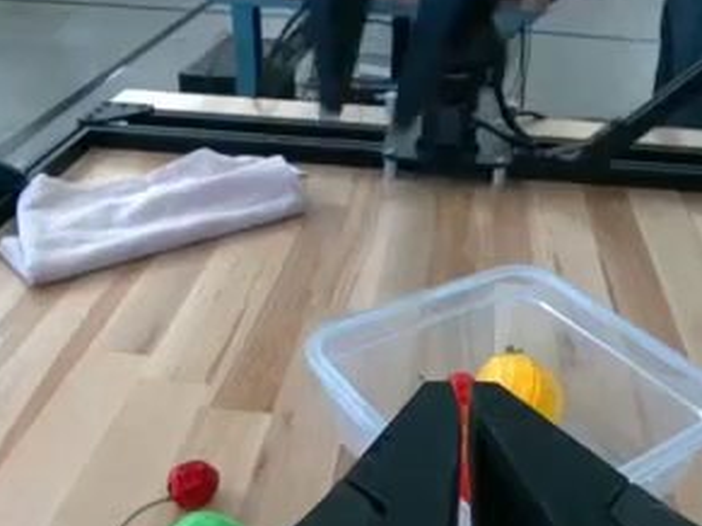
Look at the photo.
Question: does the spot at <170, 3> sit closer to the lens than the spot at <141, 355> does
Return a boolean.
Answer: False

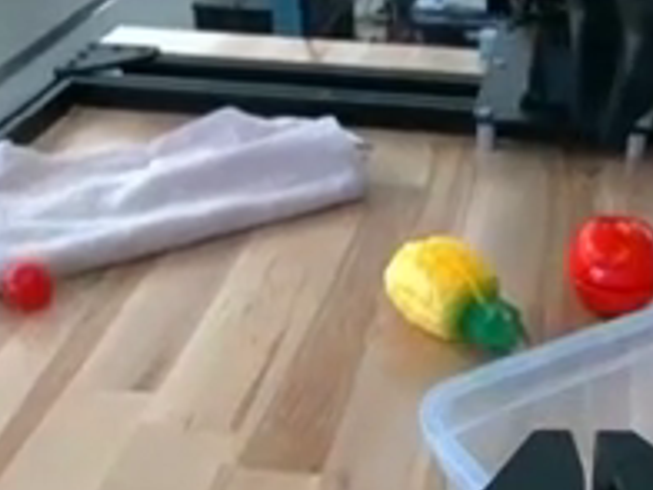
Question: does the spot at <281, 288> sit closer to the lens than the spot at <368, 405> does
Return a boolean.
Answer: False

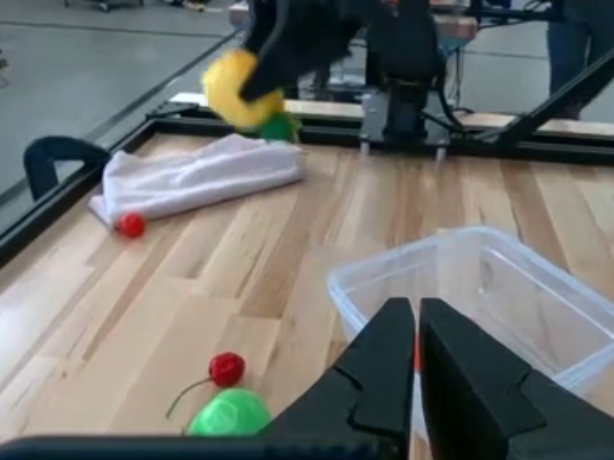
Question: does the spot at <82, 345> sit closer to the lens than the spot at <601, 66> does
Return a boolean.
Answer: True

